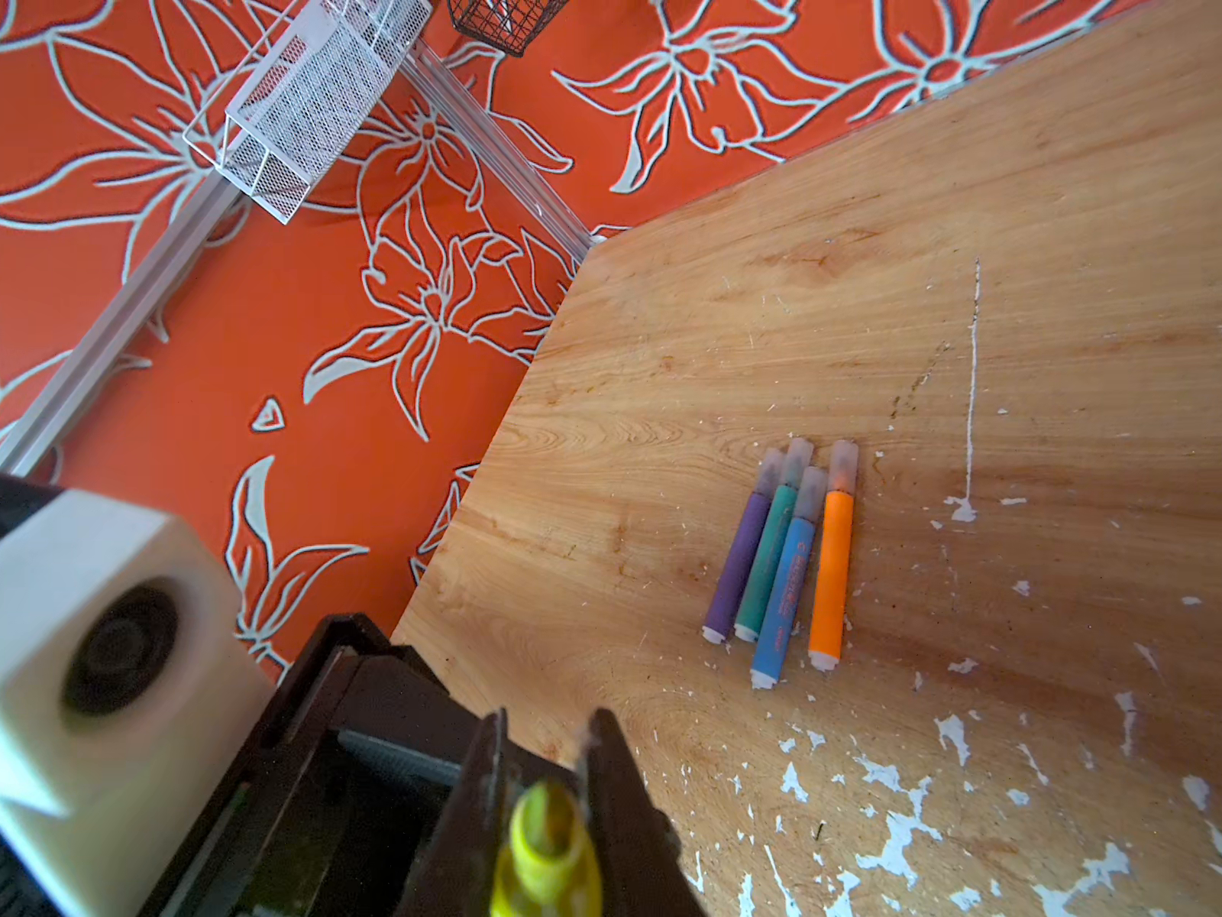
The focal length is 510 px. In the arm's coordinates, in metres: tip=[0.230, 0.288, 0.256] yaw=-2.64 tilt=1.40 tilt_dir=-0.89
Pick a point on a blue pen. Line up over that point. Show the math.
Blue pen: at (784, 591)
Spot straight below the gripper: (973, 913)
Error right in the picture ≈ -0.017 m
Error up in the picture ≈ 0.141 m
Picture right, in the arm's axes = (cos(yaw), sin(yaw)) = (cos(-2.64), sin(-2.64)) = (-0.877, -0.481)
Picture up, in the arm's axes = (-sin(yaw), cos(yaw)) = (0.481, -0.877)
Move = error right * picture right + error up * picture up = -0.017 * (-0.877, -0.481) + 0.141 * (0.481, -0.877) = (0.083, -0.115) m
Goal = tip + move = (0.230, 0.288) + (0.083, -0.115) = (0.313, 0.173) m
Distance to move = sqrt(0.083^2 + (-0.115)^2) = 0.142 m
Lined up to begin with (within 0.02 m)? 0.142 >= 0.02, so no
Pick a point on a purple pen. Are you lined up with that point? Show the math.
Purple pen: at (736, 571)
Spot straight below the gripper: (973, 913)
Error right in the picture ≈ -0.042 m
Error up in the picture ≈ 0.166 m
Picture right, in the arm's axes = (cos(yaw), sin(yaw)) = (cos(-2.64), sin(-2.64)) = (-0.877, -0.481)
Picture up, in the arm's axes = (-sin(yaw), cos(yaw)) = (0.481, -0.877)
Move = error right * picture right + error up * picture up = -0.042 * (-0.877, -0.481) + 0.166 * (0.481, -0.877) = (0.117, -0.125) m
Goal = tip + move = (0.230, 0.288) + (0.117, -0.125) = (0.347, 0.163) m
Distance to move = sqrt(0.117^2 + (-0.125)^2) = 0.171 m
Lined up (within 0.02 m)? 0.171 >= 0.02, so no
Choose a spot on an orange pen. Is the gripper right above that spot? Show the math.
Orange pen: at (832, 571)
Spot straight below the gripper: (973, 913)
Error right in the picture ≈ 0.012 m (measured in the arm's xy plane; from this camera angle, the point appears left of the landing spot)
Error up in the picture ≈ 0.140 m
Picture right, in the arm's axes = (cos(yaw), sin(yaw)) = (cos(-2.64), sin(-2.64)) = (-0.877, -0.481)
Picture up, in the arm's axes = (-sin(yaw), cos(yaw)) = (0.481, -0.877)
Move = error right * picture right + error up * picture up = 0.012 * (-0.877, -0.481) + 0.140 * (0.481, -0.877) = (0.057, -0.129) m
Goal = tip + move = (0.230, 0.288) + (0.057, -0.129) = (0.287, 0.159) m
Distance to move = sqrt(0.057^2 + (-0.129)^2) = 0.141 m
Lined up (within 0.02 m)? 0.141 >= 0.02, so no
